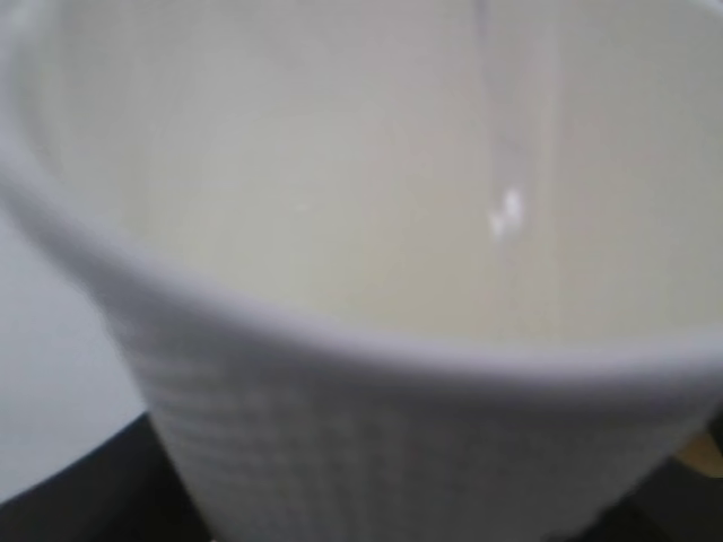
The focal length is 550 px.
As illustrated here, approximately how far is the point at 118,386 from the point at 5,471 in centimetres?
6.7

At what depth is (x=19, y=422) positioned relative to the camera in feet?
0.966

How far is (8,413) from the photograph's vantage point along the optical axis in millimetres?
298

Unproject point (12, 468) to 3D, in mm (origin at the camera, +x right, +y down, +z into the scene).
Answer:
(-170, 105, 272)

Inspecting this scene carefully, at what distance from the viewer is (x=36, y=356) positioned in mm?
334

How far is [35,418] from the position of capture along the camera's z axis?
29.8 centimetres

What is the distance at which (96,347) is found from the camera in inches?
13.61

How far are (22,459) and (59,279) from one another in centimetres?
15.5

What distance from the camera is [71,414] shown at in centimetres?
30.2

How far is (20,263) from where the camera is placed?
1.352 feet

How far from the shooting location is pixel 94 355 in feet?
1.116

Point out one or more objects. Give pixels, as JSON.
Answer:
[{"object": "paper cup", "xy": [373, 429]}]

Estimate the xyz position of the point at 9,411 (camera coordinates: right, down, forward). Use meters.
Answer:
(-0.188, 0.085, 0.300)
